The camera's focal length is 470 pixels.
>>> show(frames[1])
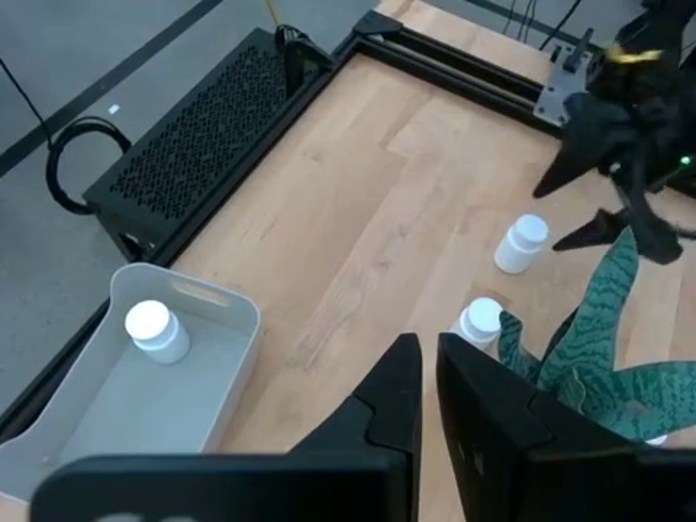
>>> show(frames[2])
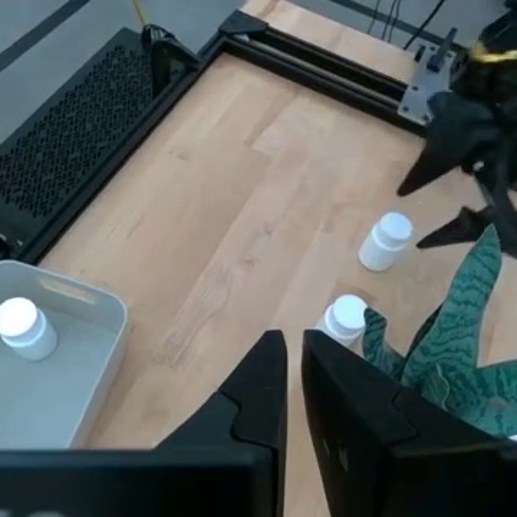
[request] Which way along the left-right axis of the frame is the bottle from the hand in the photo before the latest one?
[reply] right
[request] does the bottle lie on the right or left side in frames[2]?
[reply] right
